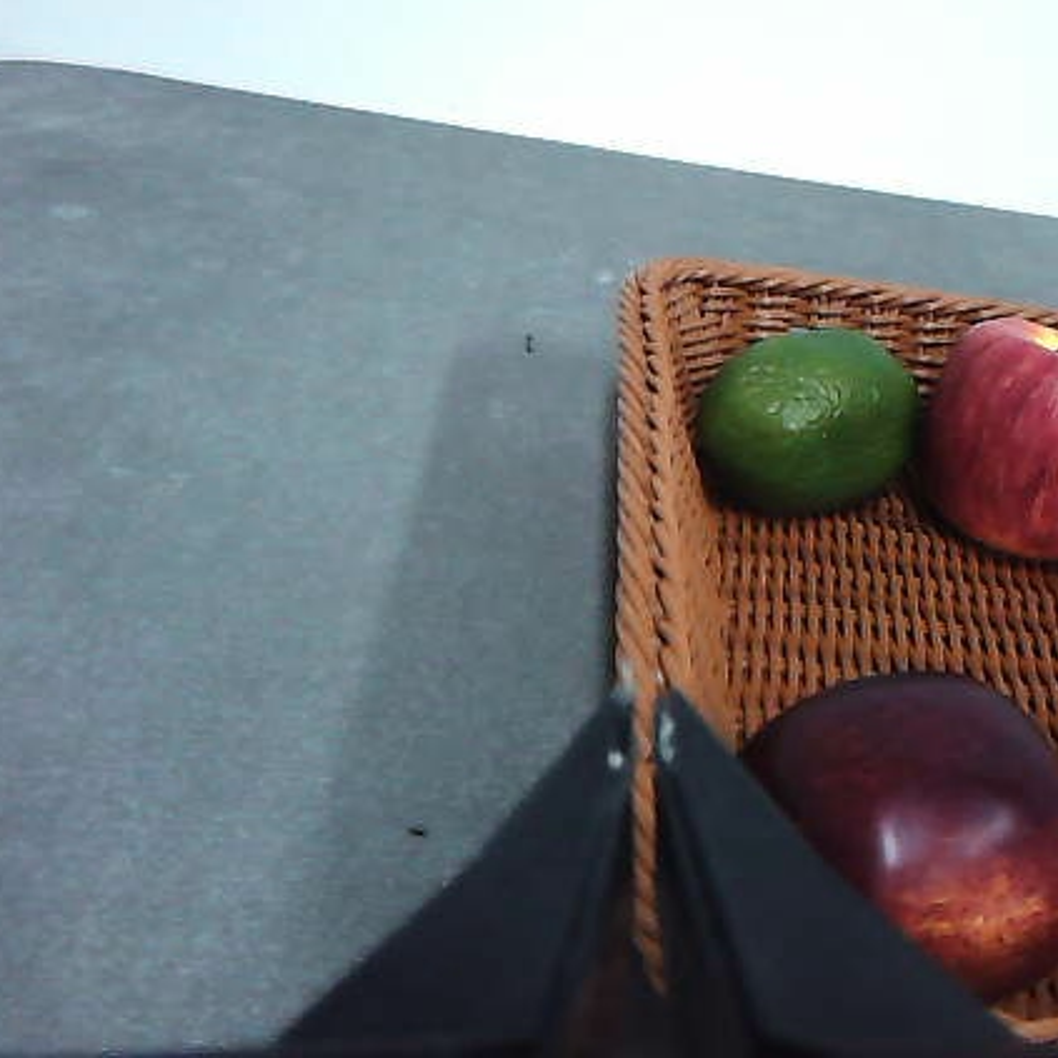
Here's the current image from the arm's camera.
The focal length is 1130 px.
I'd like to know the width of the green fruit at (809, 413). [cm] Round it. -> 7
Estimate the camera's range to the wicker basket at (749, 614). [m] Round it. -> 0.32
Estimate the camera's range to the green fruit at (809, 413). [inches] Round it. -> 13
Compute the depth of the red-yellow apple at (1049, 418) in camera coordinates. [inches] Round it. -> 13
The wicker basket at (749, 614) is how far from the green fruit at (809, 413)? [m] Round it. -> 0.06
